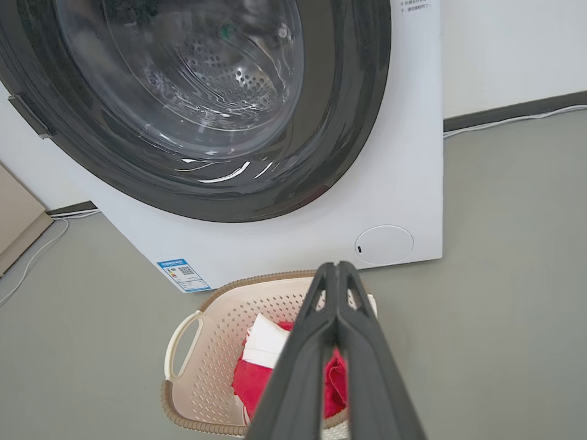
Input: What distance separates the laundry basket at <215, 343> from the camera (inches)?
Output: 20.5 in
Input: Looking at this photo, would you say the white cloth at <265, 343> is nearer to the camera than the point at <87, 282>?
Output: Yes
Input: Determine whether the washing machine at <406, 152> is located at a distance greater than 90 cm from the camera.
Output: No
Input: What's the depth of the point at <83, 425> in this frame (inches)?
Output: 24.8 in
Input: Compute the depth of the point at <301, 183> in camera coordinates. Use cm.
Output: 45.2 cm
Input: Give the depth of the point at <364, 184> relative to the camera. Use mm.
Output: 475 mm
